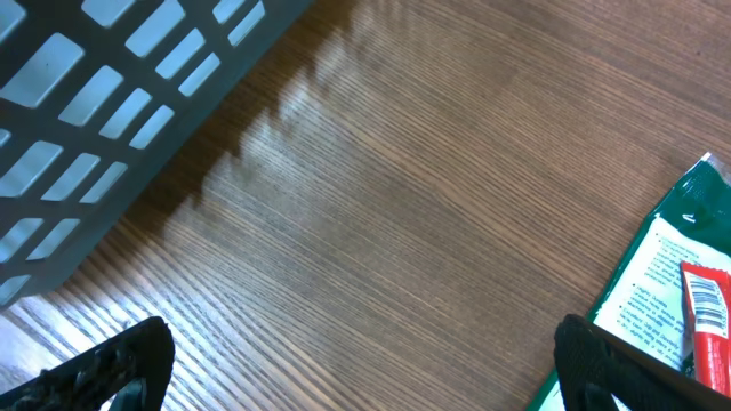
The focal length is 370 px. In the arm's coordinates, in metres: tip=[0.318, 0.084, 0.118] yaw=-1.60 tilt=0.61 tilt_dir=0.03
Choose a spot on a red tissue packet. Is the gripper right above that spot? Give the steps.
Red tissue packet: at (704, 280)
Going straight down, the gripper lands at: (373, 296)
Error right in the picture ≈ 0.182 m
Error up in the picture ≈ 0.012 m
Picture right, in the arm's axes = (cos(yaw), sin(yaw)) = (cos(-1.60), sin(-1.60)) = (-0.029, -1.000)
Picture up, in the arm's axes = (-sin(yaw), cos(yaw)) = (1.000, -0.029)
Move = error right · picture right + error up · picture up = 0.182 · (-0.029, -1.000) + 0.012 · (1.000, -0.029) = (0.007, -0.182) m
New position = tip + move = (0.318, 0.084) + (0.007, -0.182) = (0.325, -0.098) m
Distance to move = √(0.007² + (-0.182)²) = 0.182 m
Lined up (within 0.02 m)? 0.182 ≥ 0.02, so no
